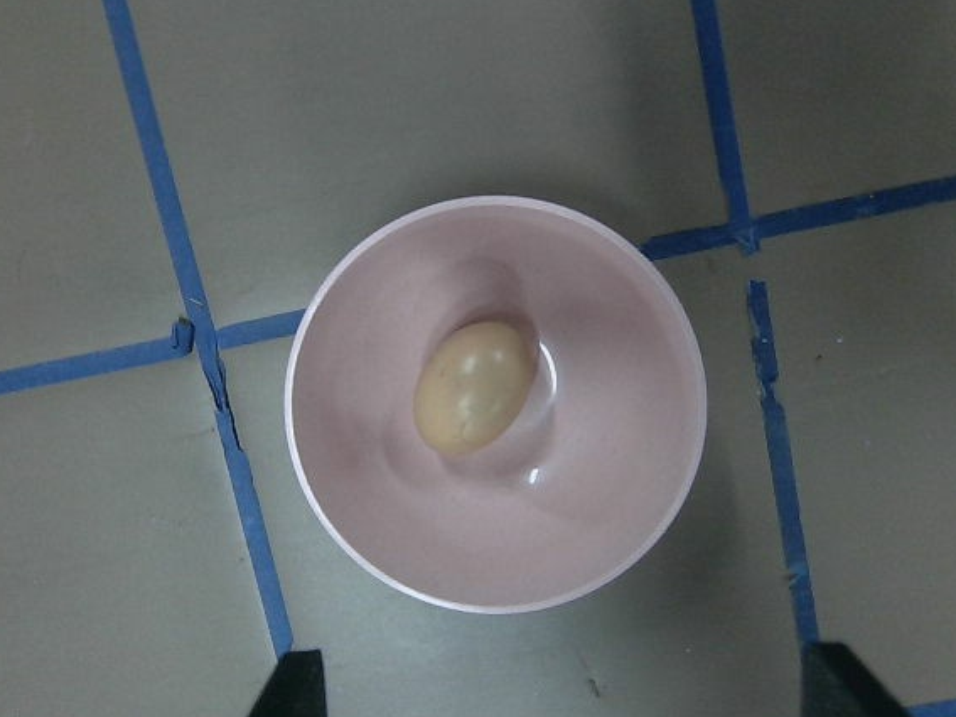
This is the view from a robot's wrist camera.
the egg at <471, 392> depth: 303 mm.
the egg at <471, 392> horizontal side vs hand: Left.
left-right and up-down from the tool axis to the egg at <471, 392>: 23 mm to the left; 40 mm up.
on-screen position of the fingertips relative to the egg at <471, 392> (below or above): Below.
